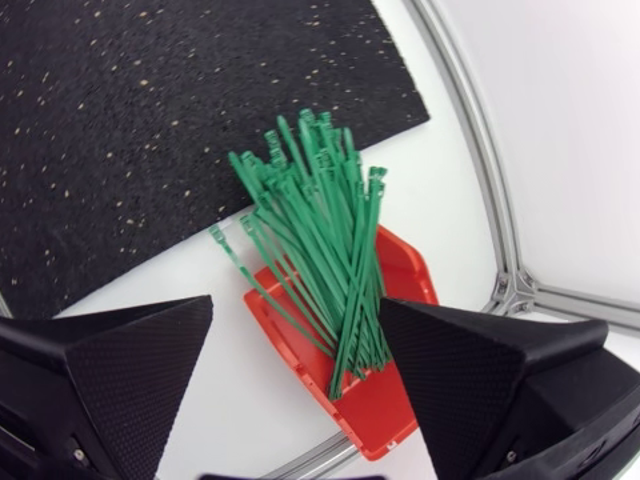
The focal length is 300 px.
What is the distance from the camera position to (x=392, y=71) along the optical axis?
1.152 feet

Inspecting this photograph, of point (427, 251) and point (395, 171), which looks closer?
point (395, 171)

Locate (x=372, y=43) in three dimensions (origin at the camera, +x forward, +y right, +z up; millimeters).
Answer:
(336, 74, 258)

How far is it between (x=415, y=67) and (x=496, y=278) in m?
0.403

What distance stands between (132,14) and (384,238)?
1.189ft

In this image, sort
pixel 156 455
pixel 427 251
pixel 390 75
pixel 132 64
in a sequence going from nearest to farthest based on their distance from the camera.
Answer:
pixel 156 455, pixel 132 64, pixel 390 75, pixel 427 251

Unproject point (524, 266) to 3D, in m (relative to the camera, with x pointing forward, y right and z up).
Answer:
(0.490, 0.398, -0.055)

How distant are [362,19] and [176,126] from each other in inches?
11.05

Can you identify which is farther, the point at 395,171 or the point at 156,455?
the point at 395,171

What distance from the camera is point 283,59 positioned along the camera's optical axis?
29.1cm

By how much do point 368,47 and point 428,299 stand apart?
31.4cm

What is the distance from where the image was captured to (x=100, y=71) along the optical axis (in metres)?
0.212

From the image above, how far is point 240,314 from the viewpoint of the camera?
312 mm

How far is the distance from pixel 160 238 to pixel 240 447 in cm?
29.3

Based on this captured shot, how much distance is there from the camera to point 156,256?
0.268 meters

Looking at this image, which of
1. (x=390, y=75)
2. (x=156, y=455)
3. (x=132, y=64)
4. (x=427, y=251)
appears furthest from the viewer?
(x=427, y=251)

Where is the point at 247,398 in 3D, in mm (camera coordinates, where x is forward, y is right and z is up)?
(325, -85, -193)

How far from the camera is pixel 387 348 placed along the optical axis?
0.376 meters

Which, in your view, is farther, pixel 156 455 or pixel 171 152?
pixel 171 152

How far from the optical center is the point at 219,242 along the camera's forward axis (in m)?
0.227

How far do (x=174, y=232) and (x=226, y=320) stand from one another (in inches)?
4.29

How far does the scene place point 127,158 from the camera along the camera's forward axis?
240 millimetres

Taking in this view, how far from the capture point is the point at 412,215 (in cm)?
39.8
